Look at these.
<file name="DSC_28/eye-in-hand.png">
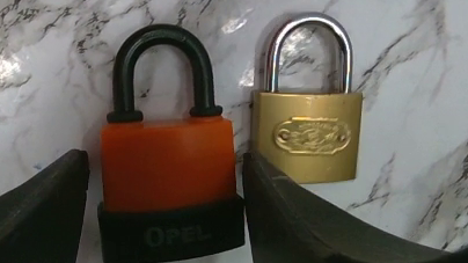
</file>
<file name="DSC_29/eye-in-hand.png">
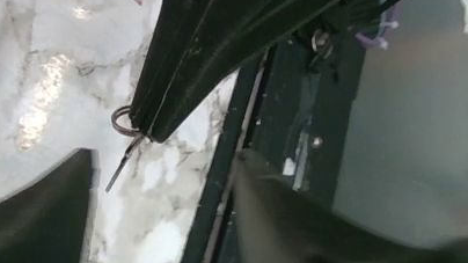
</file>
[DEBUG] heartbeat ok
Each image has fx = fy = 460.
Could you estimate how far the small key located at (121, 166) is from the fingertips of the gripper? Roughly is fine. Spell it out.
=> Six inches.
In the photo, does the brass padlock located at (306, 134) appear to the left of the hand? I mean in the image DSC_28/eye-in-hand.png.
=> No.
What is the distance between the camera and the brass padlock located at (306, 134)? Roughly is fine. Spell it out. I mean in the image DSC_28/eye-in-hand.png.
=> Six inches.
